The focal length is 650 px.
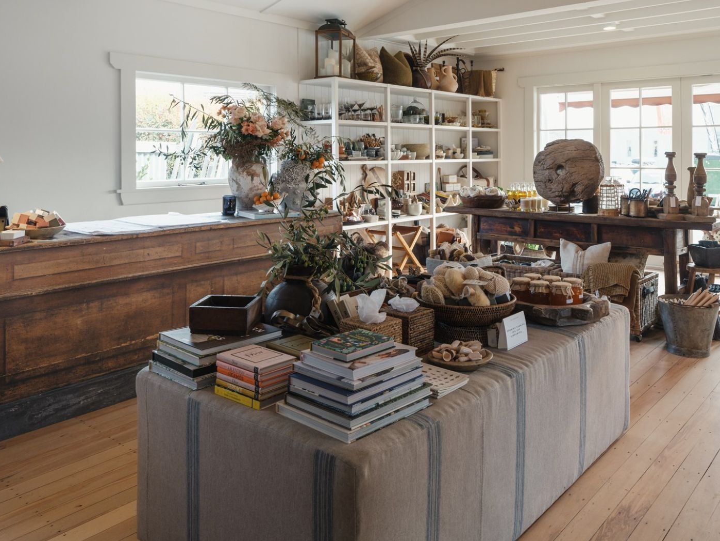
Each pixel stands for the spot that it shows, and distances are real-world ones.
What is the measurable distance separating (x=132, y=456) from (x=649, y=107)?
281 inches

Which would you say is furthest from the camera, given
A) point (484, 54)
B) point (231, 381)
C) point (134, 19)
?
point (484, 54)

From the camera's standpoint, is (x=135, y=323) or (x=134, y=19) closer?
(x=135, y=323)

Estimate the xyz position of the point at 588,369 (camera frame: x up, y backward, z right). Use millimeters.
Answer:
(-411, -2755, 943)

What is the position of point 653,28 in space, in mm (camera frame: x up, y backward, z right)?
(2554, -7074, 3083)

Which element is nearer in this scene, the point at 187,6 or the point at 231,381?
the point at 231,381

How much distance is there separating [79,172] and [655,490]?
4.16 meters

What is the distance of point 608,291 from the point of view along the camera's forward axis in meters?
4.74

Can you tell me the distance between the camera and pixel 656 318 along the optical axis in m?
5.30

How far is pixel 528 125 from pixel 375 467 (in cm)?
764

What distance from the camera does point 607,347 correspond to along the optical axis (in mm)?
2927

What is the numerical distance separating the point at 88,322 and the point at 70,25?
2.42m

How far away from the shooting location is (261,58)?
5.93 meters

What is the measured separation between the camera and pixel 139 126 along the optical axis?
5152mm

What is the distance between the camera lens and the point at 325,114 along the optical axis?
6.46 metres

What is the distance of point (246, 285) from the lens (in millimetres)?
4196

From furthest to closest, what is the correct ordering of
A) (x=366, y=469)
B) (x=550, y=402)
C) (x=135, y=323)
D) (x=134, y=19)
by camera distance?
(x=134, y=19) > (x=135, y=323) > (x=550, y=402) > (x=366, y=469)

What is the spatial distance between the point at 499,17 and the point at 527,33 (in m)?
1.12

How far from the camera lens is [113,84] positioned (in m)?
4.83

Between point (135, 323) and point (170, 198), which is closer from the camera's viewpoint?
point (135, 323)

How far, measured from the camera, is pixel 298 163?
404cm

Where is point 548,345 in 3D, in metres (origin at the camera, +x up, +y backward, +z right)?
(-0.29, -2.55, 0.72)

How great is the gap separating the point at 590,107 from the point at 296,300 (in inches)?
274
